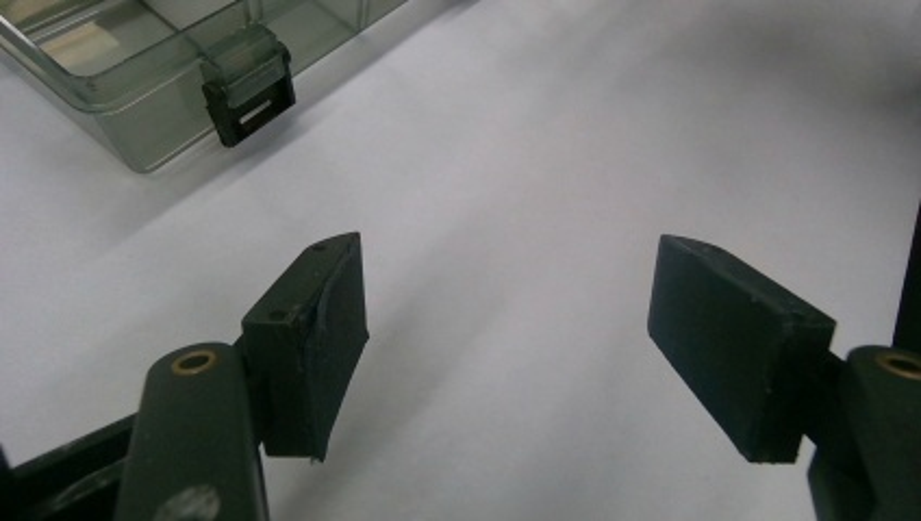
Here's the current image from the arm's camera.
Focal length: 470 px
Prompt: Can you estimate how wide the latch at (248, 87) actually is? Use cm. Just the number.
Response: 2.8

